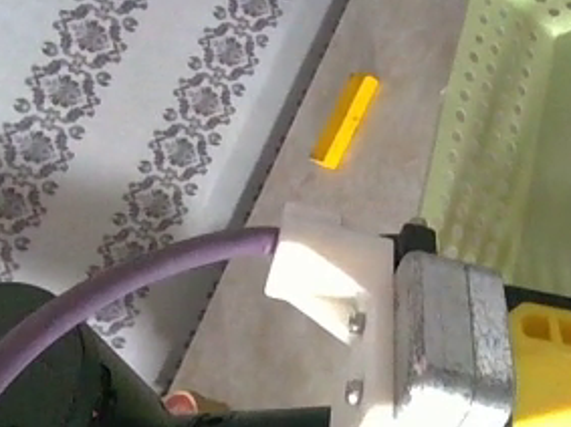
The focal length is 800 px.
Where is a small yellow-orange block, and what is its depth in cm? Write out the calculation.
Pixel: (348, 119)
Endpoints: (322, 168), (368, 74)
Size in the image = √((368 - 322)² + (168 - 74)²) = 105 px
Real size ≈ 9.5 cm
Depth = focal length × real size / size in the image = 800 × 9.5 / 105 = 72.4 cm
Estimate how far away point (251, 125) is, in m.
0.87
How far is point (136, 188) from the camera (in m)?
0.81
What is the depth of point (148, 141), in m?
0.81
